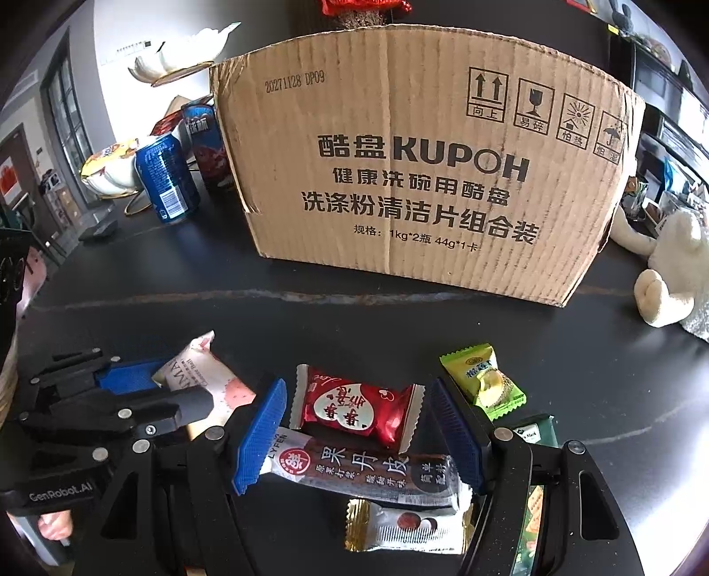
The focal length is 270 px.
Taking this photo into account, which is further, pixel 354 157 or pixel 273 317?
pixel 273 317

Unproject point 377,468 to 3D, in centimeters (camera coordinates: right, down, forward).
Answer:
(0.7, 6.7, 9.7)

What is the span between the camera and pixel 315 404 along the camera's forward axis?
11.5 centimetres

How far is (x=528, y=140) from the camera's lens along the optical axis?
0.086 meters

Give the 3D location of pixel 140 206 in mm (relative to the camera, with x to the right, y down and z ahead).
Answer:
(-391, -177, 348)

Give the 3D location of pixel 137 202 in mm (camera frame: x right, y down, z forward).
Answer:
(-421, -195, 364)

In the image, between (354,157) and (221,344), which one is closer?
(354,157)

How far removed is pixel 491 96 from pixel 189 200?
0.332m

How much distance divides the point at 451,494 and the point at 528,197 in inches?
5.44

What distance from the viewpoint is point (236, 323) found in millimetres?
170

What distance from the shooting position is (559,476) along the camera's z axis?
0.051m

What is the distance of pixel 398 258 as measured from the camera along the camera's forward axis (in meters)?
0.163

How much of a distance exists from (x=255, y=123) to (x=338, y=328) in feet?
0.421

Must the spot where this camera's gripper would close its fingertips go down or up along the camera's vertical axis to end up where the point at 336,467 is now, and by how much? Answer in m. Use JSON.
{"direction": "down", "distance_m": 0.030}

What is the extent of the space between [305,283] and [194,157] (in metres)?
0.281

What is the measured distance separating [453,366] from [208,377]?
0.419 feet

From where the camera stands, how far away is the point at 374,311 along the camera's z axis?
6.64 inches

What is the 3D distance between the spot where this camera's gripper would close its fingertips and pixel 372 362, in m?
0.019

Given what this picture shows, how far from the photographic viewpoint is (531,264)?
0.439 feet

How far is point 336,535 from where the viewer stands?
0.090 metres

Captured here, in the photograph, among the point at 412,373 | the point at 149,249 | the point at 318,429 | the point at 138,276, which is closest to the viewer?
the point at 318,429

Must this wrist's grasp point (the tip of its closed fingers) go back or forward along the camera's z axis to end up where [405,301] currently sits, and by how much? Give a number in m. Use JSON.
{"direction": "forward", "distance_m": 0.043}

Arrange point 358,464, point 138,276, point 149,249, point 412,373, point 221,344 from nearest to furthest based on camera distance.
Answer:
point 358,464 → point 412,373 → point 221,344 → point 138,276 → point 149,249

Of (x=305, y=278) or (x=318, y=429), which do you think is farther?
(x=305, y=278)

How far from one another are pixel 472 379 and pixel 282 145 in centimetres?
15.5

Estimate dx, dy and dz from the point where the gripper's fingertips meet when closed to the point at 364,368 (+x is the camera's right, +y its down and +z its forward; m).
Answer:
(0.002, -0.002, 0.015)

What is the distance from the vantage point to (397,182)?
12.5cm
